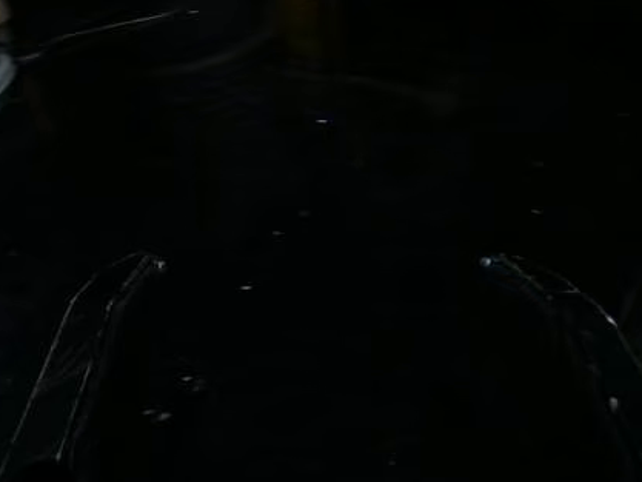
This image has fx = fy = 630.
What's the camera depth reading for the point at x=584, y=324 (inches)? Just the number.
3.2

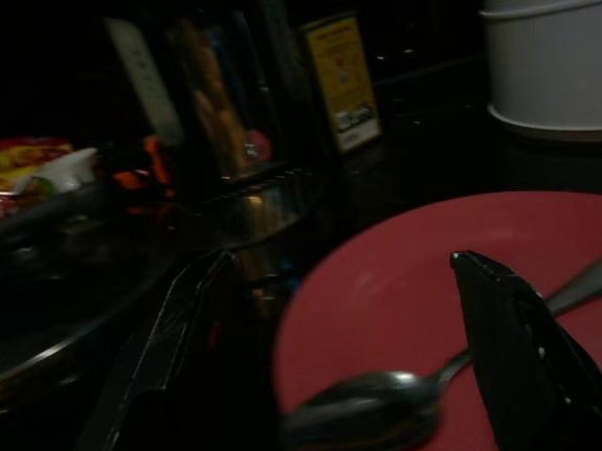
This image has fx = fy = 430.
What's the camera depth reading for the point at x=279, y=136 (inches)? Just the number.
15.3

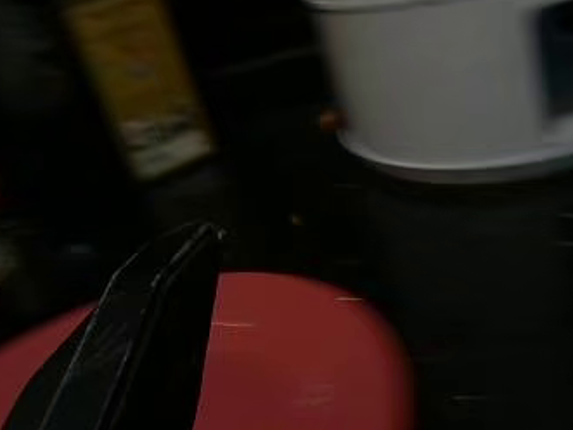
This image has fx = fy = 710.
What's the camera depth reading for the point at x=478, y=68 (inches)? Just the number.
14.0

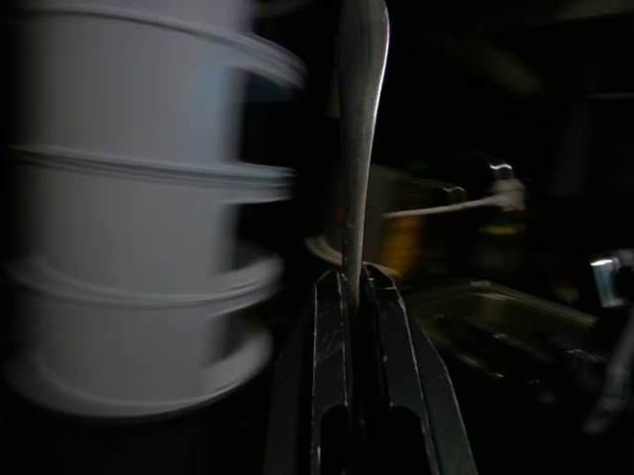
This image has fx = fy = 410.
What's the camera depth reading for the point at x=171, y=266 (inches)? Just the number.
12.0

